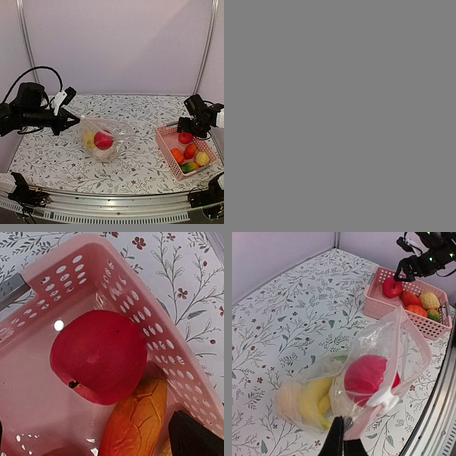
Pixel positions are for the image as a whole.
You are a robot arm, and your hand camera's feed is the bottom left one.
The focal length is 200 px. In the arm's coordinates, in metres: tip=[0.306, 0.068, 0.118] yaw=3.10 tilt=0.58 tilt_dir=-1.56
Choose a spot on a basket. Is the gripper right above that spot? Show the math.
Basket: at (87, 249)
Where the gripper would land: (87, 400)
Offset right in the picture ≈ 0.003 m
Offset up in the picture ≈ 0.111 m
Picture right, in the arm's axes = (cos(yaw), sin(yaw)) = (cos(3.10), sin(3.10)) = (-0.999, 0.042)
Picture up, in the arm's axes = (-sin(yaw), cos(yaw)) = (-0.042, -0.999)
Move = offset right * picture right + offset up * picture up = 0.003 * (-0.999, 0.042) + 0.111 * (-0.042, -0.999) = (-0.008, -0.111) m
New position = tip + move = (0.306, 0.068) + (-0.008, -0.111) = (0.298, -0.043) m
Distance to move = sqrt((-0.008)^2 + (-0.111)^2) = 0.111 m
Lined up (within 0.02 m)? 0.111 >= 0.02, so no
